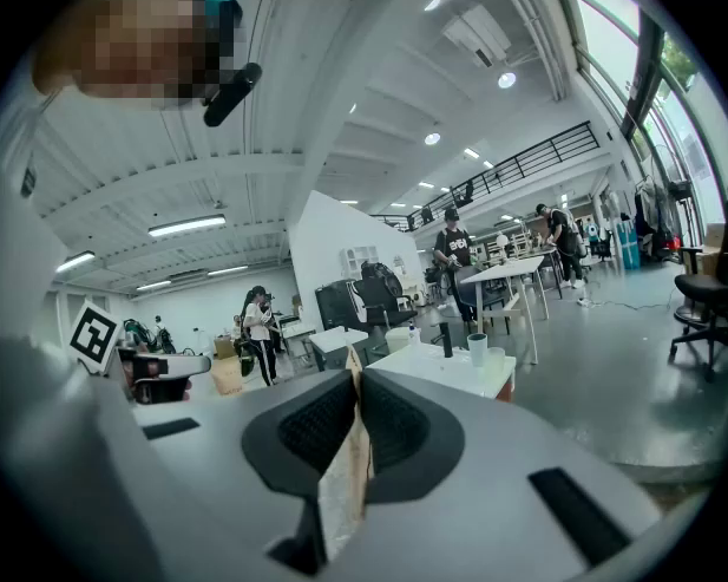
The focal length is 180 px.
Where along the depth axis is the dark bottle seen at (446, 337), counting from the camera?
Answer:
790 mm.
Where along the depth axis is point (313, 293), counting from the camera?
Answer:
3258 mm.
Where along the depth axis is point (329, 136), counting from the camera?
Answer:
1320 mm.
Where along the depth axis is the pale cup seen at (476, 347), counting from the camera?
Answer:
639 mm.
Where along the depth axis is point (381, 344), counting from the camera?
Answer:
2540 mm.
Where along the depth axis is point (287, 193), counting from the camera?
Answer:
2442 mm.
